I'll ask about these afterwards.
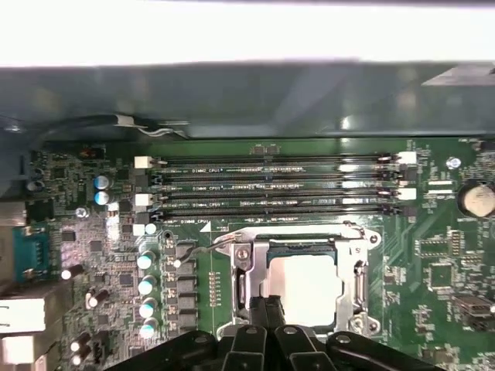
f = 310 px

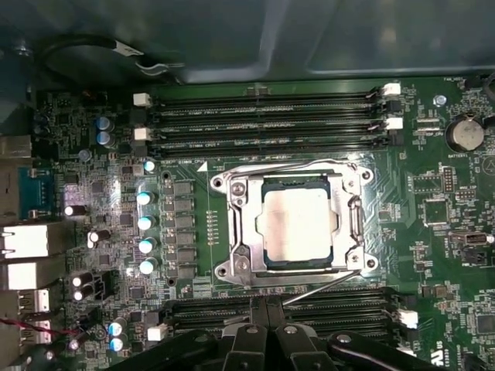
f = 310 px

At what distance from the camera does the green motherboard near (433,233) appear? It's 0.198 m away.
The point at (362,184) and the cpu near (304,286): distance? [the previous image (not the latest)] Looks like 0.071 m.
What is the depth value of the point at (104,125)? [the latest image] 0.184 m or so.
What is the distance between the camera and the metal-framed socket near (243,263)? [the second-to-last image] Close to 0.184 m.
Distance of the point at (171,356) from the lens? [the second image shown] 0.091 m, roughly.
